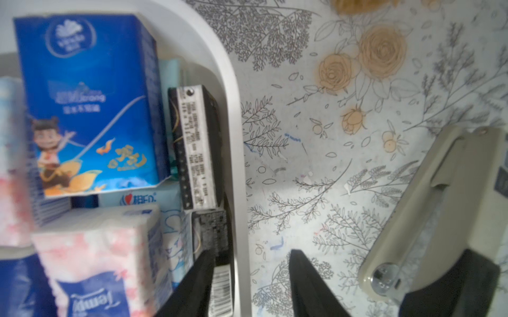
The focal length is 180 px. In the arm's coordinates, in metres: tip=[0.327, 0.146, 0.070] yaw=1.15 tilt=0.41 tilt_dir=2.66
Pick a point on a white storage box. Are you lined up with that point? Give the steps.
White storage box: pixel (184, 35)
Going straight down, the gripper lands at: (252, 260)
Error right in the image ≈ -0.033 m
Error up in the image ≈ 0.105 m
Image right, in the arm's axes = (cos(yaw), sin(yaw)) = (cos(1.15), sin(1.15)) = (0.408, 0.913)
Image up, in the arm's axes = (-sin(yaw), cos(yaw)) = (-0.913, 0.408)
Move = error right · image right + error up · image up = -0.033 · (0.408, 0.913) + 0.105 · (-0.913, 0.408) = (-0.109, 0.013) m
Target = tip + move = (0.327, 0.146) + (-0.109, 0.013) = (0.218, 0.159) m
Length of the move = √((-0.109)² + 0.013²) = 0.110 m
Lined up (within 0.02 m)? 0.110 ≥ 0.02, so no
